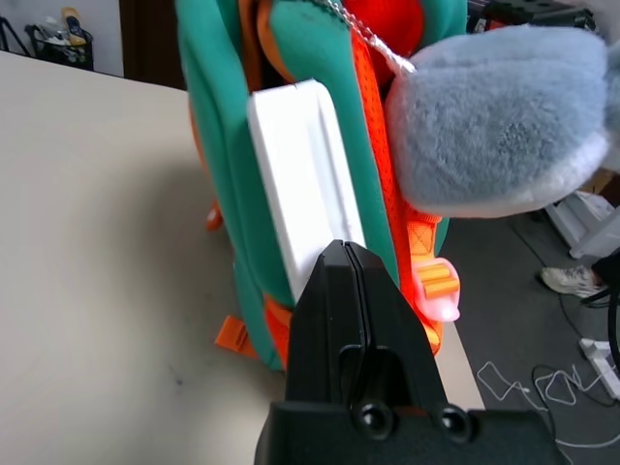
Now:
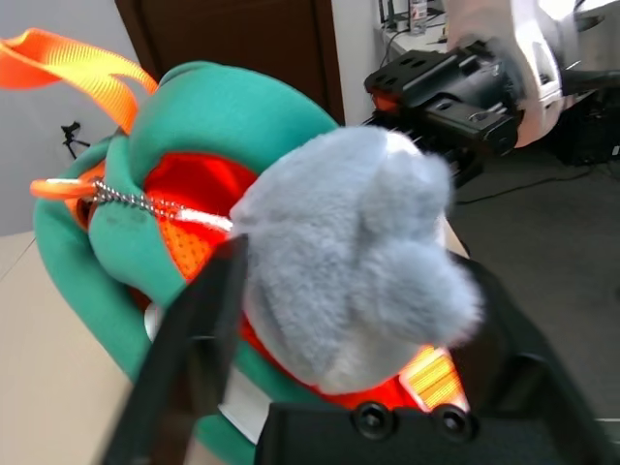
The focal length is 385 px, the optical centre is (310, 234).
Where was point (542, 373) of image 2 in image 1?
on the gripper
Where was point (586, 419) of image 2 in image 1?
on the gripper
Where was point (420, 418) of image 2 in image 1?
on the gripper
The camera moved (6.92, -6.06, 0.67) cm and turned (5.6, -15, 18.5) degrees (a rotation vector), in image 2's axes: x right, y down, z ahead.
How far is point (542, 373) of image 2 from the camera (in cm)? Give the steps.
Match in image 1: it moves with the camera, so can't triangulate
Estimated depth ~ 7.3 cm
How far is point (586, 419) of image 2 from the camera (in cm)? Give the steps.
Match in image 1: it moves with the camera, so can't triangulate
Estimated depth ~ 6.5 cm
